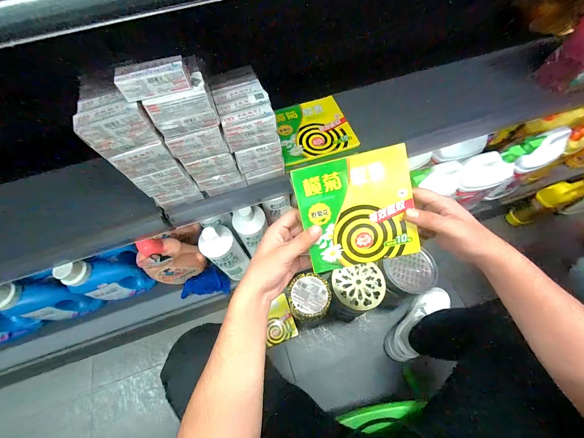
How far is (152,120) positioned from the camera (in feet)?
0.916

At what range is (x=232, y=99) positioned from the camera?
0.332m

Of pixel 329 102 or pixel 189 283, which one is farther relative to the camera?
pixel 189 283

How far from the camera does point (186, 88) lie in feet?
0.876

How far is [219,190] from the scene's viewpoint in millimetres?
425

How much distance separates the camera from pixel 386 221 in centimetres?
31.3

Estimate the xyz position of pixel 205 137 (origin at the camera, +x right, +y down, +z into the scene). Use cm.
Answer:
(-11.1, -10.5, 31.8)

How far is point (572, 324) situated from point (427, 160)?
19.98 inches

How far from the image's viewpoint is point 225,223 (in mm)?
598

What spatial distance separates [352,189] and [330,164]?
41 mm

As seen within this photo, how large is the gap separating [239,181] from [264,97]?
5.66 inches

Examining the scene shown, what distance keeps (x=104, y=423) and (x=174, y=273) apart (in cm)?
54.4

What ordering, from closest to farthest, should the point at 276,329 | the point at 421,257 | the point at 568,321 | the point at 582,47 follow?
1. the point at 568,321
2. the point at 582,47
3. the point at 421,257
4. the point at 276,329

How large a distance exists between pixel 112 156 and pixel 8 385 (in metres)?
0.792

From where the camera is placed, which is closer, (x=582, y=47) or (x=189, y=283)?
(x=582, y=47)

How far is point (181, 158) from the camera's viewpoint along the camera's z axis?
337 mm

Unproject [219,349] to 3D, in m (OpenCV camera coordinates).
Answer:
(-0.086, 0.154, 0.294)

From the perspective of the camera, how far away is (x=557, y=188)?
2.461 ft

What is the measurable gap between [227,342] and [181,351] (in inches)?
5.03

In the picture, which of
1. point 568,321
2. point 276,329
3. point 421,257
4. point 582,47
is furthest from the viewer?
point 276,329

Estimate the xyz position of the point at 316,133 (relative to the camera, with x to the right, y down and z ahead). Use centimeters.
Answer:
(4.5, -15.8, 45.5)

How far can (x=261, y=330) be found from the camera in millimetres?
317

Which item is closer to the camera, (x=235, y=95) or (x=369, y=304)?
(x=235, y=95)
